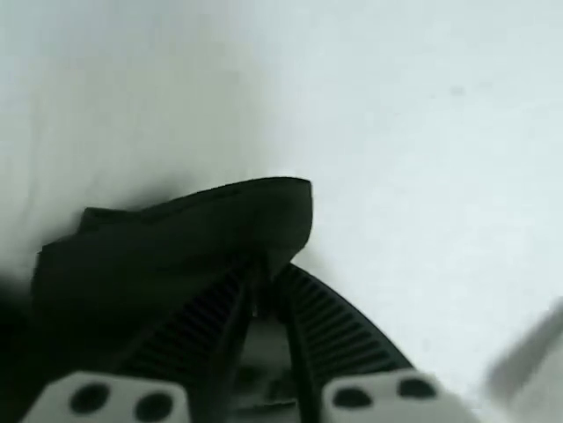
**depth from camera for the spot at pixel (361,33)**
18 cm

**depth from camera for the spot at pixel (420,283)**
19 cm

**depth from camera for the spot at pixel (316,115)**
18 cm

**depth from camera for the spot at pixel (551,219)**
19 cm

